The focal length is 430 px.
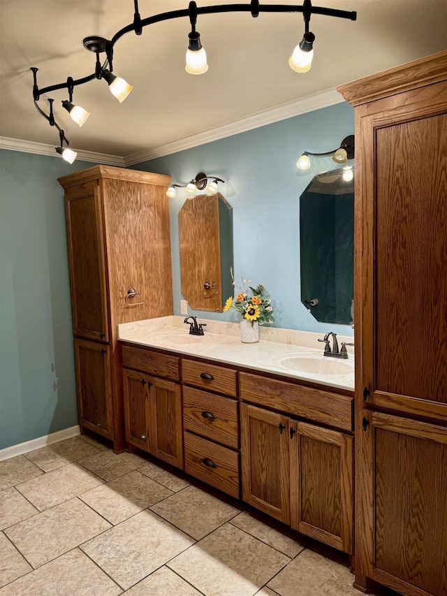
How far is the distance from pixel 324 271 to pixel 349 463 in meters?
1.13

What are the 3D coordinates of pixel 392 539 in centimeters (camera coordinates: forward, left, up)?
(175, -69, -98)

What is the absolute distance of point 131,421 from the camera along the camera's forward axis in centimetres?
323

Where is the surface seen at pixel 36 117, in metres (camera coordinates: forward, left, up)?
(2.68, 1.16, 1.12)

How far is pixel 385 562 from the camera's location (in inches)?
70.2

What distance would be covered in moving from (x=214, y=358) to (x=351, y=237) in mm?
1049

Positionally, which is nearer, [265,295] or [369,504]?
[369,504]

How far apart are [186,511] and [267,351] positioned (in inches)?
41.1

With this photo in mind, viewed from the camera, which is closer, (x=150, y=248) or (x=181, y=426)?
(x=181, y=426)

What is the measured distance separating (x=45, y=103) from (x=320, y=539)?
8.93 feet

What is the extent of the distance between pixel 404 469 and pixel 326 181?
1.60 m

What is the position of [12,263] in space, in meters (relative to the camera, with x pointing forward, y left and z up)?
(3.29, 1.60, 0.27)

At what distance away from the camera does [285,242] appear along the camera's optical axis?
2783 millimetres

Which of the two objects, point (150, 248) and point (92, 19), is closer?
point (92, 19)

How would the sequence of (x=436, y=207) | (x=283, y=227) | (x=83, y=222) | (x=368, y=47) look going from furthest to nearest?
(x=83, y=222)
(x=283, y=227)
(x=368, y=47)
(x=436, y=207)

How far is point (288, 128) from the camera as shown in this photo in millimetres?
2693

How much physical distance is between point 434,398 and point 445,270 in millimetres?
478

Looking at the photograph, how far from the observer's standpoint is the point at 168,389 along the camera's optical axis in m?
2.85

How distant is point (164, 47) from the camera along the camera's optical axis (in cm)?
187

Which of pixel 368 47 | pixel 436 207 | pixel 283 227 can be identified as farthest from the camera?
pixel 283 227

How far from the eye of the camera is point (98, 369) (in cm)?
339

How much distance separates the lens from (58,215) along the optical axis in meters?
3.53

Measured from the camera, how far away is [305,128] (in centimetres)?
261
